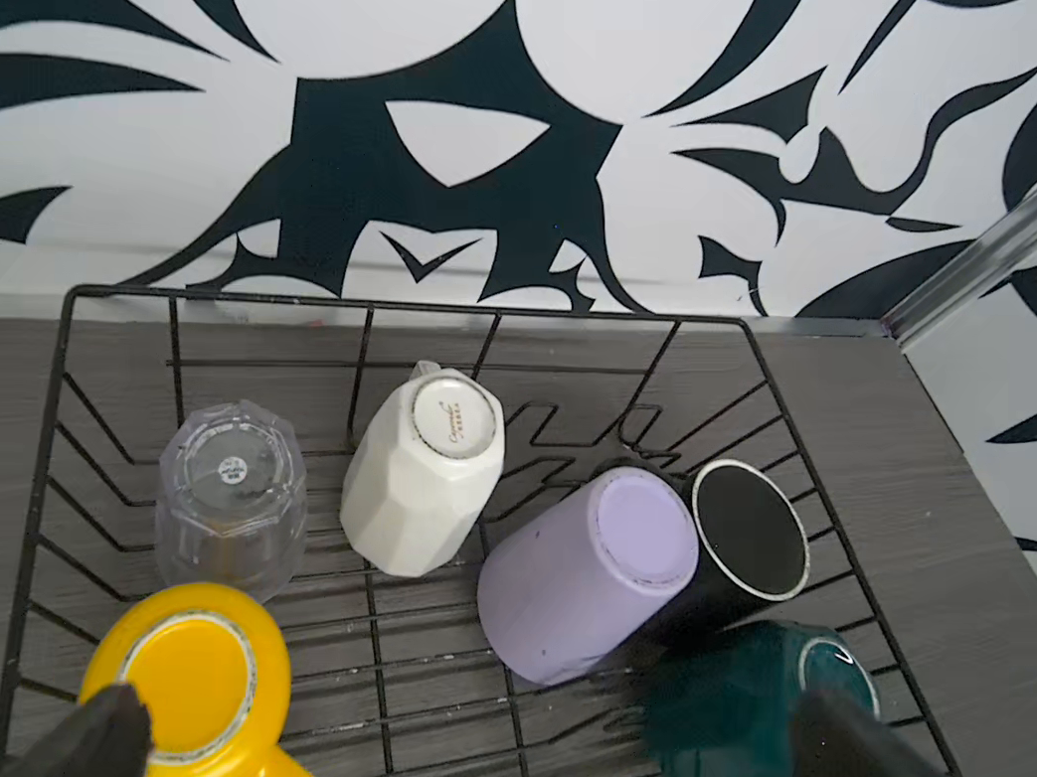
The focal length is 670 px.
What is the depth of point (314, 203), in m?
0.467
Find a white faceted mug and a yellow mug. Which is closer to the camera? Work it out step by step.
White faceted mug: at (420, 481), depth ≈ 32.7 cm
Yellow mug: at (194, 647), depth ≈ 26.0 cm
Comparison: 26.0 < 32.7
Closer: yellow mug
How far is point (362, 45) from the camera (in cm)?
38.8
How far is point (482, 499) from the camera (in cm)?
34.9
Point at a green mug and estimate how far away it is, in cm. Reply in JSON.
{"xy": [718, 708], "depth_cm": 34.7}
